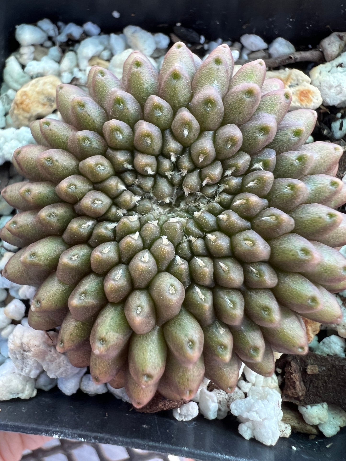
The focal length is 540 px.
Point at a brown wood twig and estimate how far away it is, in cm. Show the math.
Location: (292, 58)
Edges: (235, 63), (323, 55)
Apparent size = √((323 − 235)² + (63 − 55)²) = 88 px
Real size ≈ 1.7 cm
Depth = focal length × real size / apparent size = 540 × 1.7 / 88 = 10.4 cm
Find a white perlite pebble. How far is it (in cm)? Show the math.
Location: (37, 353)
Edges: (10, 335), (78, 384)
Apparent size = √((78 − 10)² + (384 − 335)²) = 84 px
Real size ≈ 1.4 cm
Depth = focal length × real size / apparent size = 540 × 1.4 / 84 = 9.0 cm
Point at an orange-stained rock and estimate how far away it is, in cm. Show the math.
Location: (34, 100)
Edges: (13, 124), (57, 77)
Apparent size = √((57 − 13)² + (124 − 77)²) = 64 px
Real size ≈ 1.2 cm
Depth = focal length × real size / apparent size = 540 × 1.2 / 64 = 10.1 cm
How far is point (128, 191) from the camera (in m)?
0.079
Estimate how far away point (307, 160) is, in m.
0.078
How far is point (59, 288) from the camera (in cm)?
7.8
